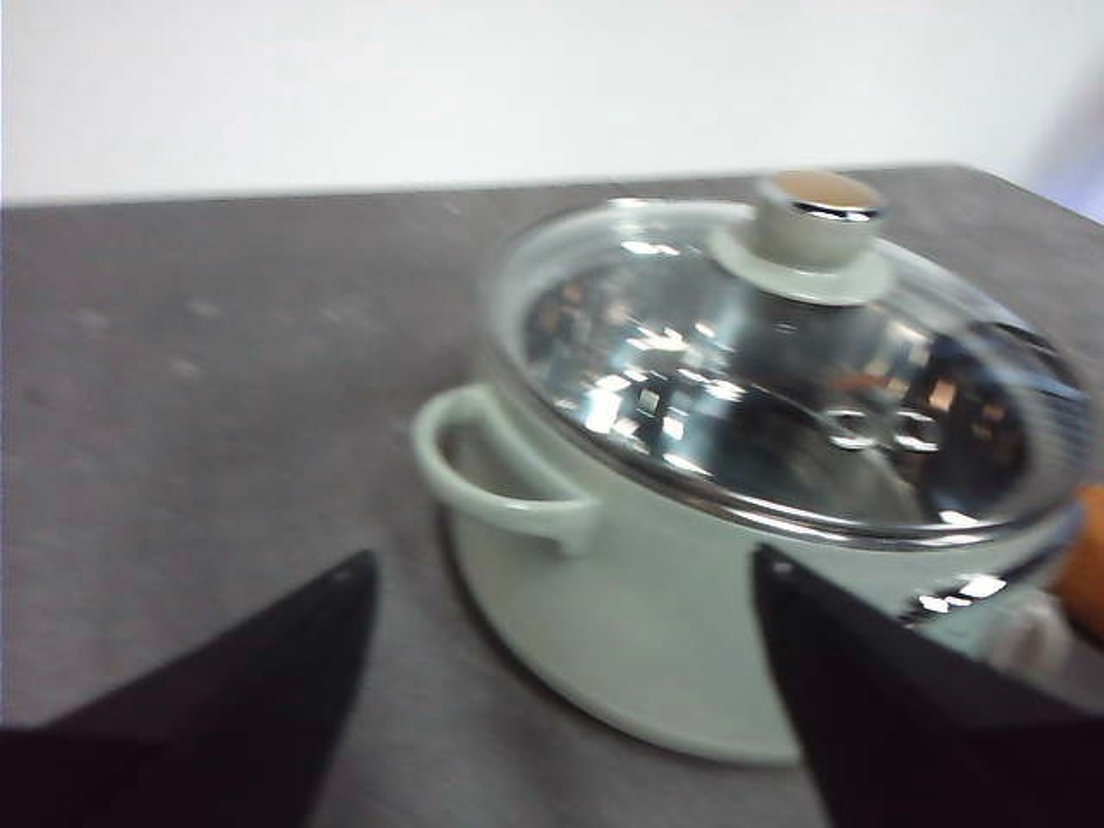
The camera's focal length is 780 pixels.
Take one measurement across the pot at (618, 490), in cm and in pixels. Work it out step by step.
True size ≈ 26.9 cm
Opposite edges: (490, 623), (950, 276)
Size in pixels = √((950 - 490)² + (623 - 276)²) = 576 px
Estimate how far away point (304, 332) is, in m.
0.519
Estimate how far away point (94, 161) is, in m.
0.626
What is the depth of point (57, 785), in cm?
6.1
